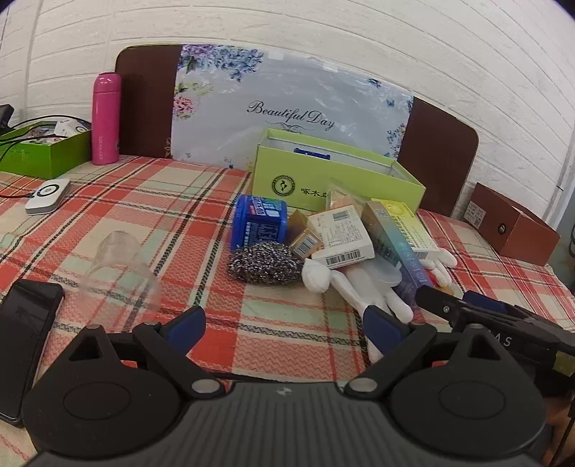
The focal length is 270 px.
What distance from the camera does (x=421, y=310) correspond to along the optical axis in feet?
0.916

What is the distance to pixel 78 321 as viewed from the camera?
0.550ft

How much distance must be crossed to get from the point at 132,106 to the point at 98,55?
18.9 cm

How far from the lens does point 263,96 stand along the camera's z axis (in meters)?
0.458

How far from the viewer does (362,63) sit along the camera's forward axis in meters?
0.437

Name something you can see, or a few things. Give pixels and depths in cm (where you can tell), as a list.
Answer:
- brown box [510, 226]: 43.1 cm
- white barcode carton [341, 237]: 29.4 cm
- green tray [43, 151]
- pink bottle [105, 119]: 40.4 cm
- steel scourer [264, 266]: 25.3 cm
- clear cup [122, 266]

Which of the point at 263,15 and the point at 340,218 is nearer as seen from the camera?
the point at 340,218

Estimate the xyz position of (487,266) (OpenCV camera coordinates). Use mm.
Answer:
(398, 46, 410)

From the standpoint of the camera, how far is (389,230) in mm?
283

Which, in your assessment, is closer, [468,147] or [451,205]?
[468,147]

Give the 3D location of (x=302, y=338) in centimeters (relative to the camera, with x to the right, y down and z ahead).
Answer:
(1.5, 8.2, 21.8)

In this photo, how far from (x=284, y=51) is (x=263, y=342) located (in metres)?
0.507

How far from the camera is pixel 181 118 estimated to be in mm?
473

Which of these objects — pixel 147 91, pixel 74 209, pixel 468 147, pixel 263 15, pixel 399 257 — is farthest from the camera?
pixel 468 147

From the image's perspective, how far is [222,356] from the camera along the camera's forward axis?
187 millimetres

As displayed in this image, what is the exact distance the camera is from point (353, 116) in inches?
18.80

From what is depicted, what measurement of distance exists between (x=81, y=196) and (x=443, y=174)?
725mm

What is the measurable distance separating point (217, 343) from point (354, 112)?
479mm
